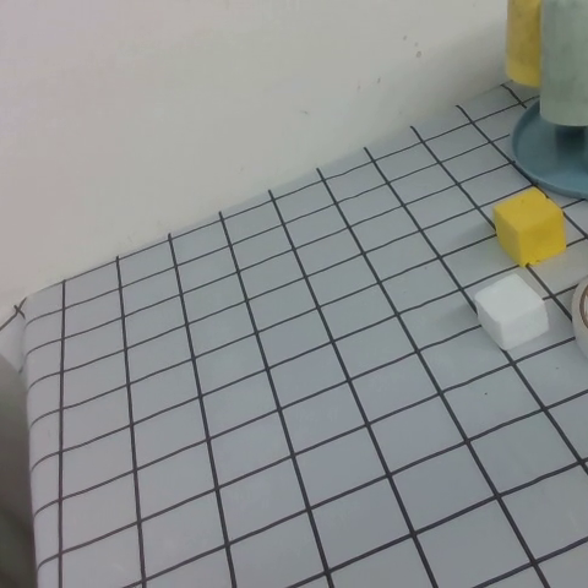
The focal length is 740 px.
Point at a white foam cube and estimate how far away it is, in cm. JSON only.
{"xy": [510, 309], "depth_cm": 44.7}
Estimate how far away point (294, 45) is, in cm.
61.0
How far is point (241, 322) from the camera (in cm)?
54.7
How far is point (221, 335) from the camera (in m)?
0.54
